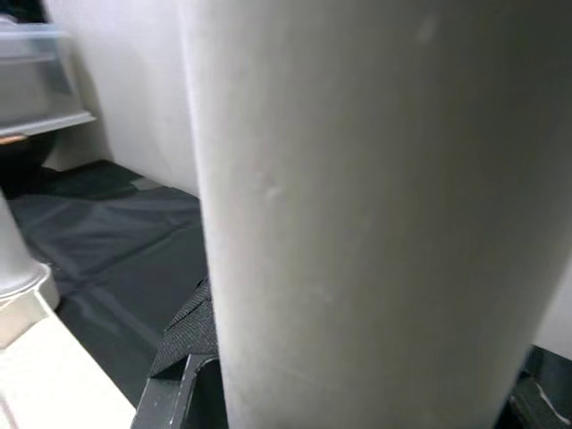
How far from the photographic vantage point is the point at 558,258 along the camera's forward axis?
4.7cm

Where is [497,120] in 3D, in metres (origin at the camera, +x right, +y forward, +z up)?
(0.022, 0.036, 0.009)

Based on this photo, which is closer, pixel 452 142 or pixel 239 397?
pixel 452 142

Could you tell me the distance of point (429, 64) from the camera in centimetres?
3.4

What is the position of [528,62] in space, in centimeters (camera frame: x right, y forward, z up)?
(2.4, 3.4, 1.4)

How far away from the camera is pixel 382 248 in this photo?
1.67 inches

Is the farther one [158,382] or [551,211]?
[158,382]

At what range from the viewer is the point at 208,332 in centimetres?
6.8

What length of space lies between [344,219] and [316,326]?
0.017 m

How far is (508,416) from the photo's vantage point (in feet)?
0.202

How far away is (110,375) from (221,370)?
0.234 metres

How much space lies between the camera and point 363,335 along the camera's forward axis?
4.8 cm

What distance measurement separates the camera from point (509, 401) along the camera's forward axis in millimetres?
62

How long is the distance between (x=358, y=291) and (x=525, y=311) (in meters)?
0.025

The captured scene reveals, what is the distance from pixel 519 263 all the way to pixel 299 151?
0.101 feet

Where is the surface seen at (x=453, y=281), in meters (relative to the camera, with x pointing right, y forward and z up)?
(0.021, 0.043, -0.009)

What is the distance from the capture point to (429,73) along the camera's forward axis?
1.35 inches

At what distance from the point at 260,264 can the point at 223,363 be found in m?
0.023

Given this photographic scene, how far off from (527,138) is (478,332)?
0.026m

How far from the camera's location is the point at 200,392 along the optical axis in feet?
0.202
